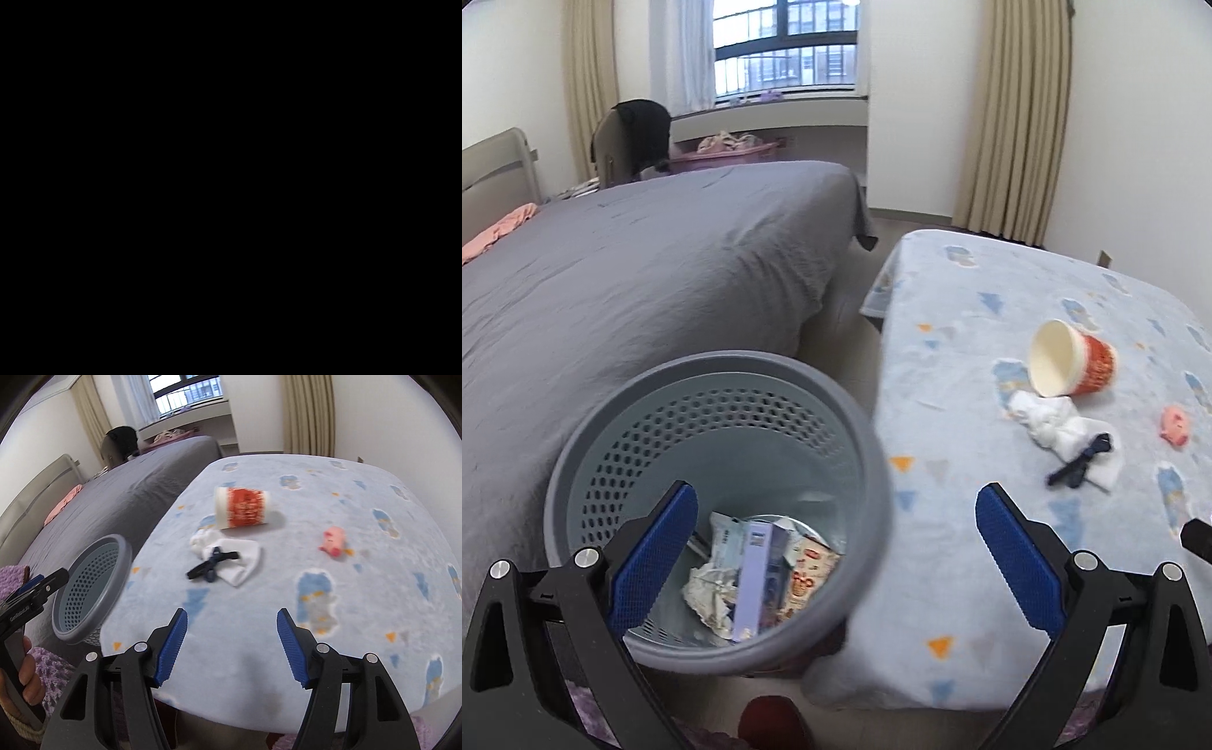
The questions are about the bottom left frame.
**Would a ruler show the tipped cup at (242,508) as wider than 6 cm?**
yes

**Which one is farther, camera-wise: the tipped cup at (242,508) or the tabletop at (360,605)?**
the tipped cup

